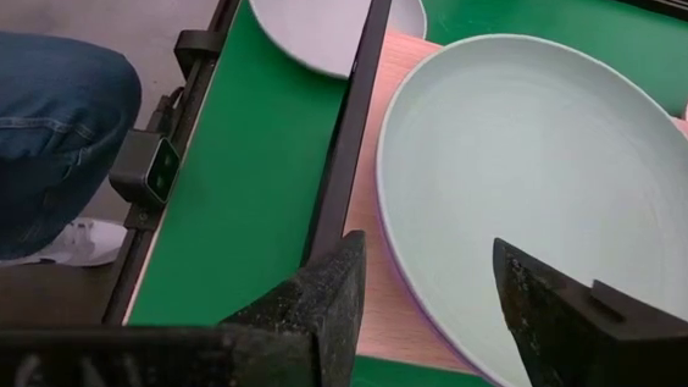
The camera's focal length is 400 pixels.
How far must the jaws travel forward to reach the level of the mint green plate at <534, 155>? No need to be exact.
roughly 13 cm
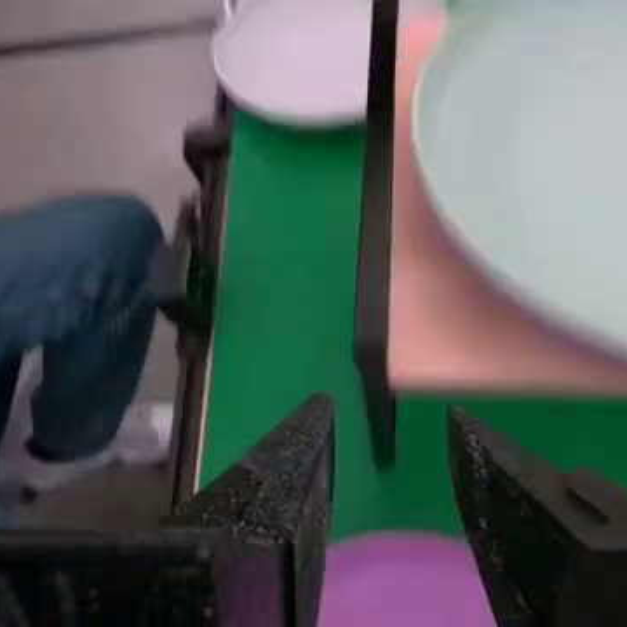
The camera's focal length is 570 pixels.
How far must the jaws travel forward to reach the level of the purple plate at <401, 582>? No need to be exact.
roughly 13 cm
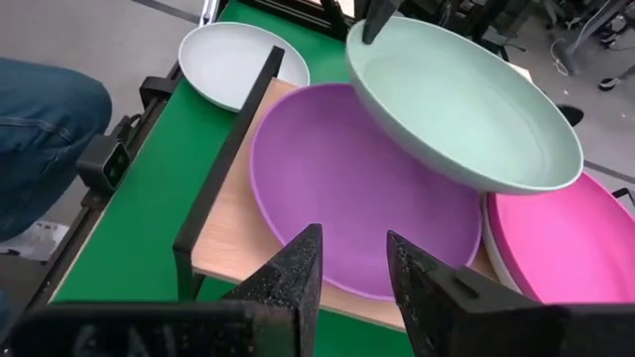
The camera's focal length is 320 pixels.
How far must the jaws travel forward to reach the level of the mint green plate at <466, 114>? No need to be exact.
roughly 18 cm
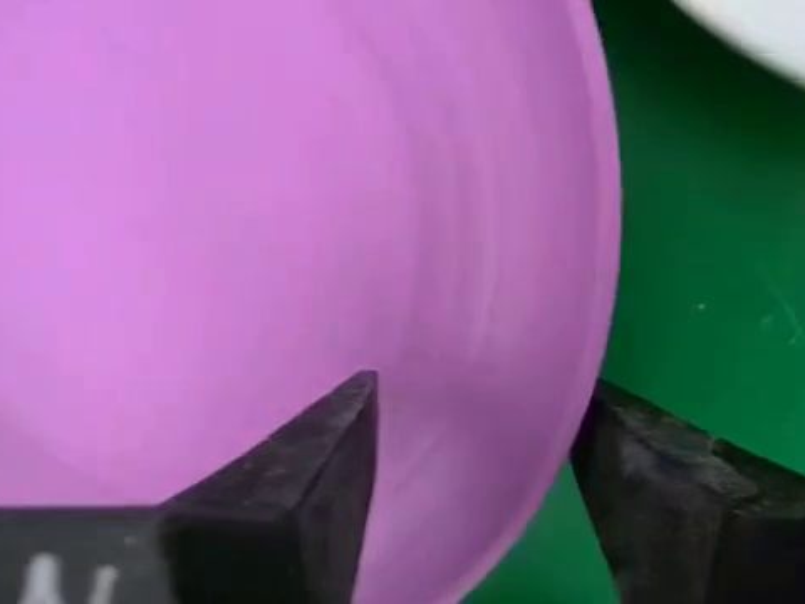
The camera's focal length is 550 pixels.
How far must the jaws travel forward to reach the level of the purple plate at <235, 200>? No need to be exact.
roughly 2 cm
